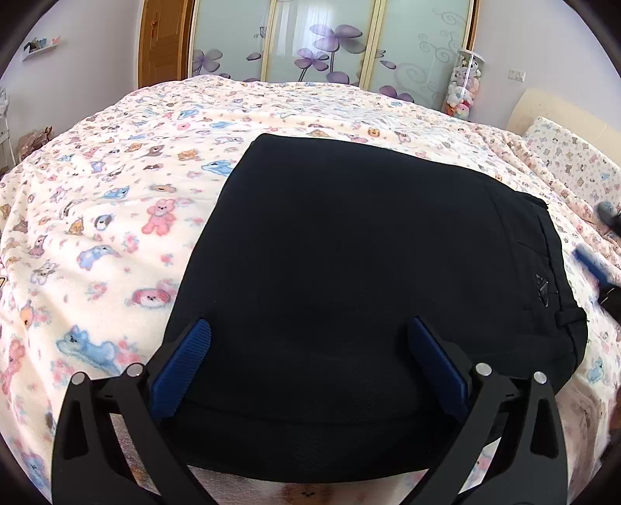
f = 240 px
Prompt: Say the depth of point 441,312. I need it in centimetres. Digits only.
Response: 11.3

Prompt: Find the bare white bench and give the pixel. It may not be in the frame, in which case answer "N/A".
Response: N/A

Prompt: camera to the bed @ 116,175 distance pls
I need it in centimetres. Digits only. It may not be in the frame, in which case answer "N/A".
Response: 23.3

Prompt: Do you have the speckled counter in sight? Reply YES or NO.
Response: NO.

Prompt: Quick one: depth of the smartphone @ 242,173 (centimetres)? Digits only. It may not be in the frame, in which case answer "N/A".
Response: N/A

